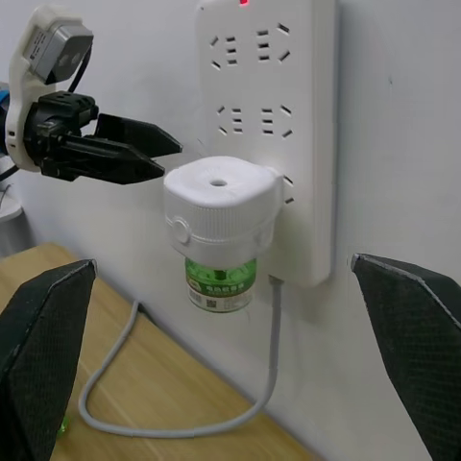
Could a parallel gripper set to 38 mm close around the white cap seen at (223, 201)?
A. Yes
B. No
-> B. No
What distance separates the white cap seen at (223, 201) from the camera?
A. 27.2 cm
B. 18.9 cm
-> B. 18.9 cm
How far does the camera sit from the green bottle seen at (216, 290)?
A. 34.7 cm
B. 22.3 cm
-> B. 22.3 cm
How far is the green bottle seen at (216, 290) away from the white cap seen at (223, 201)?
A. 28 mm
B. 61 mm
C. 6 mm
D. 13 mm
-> B. 61 mm
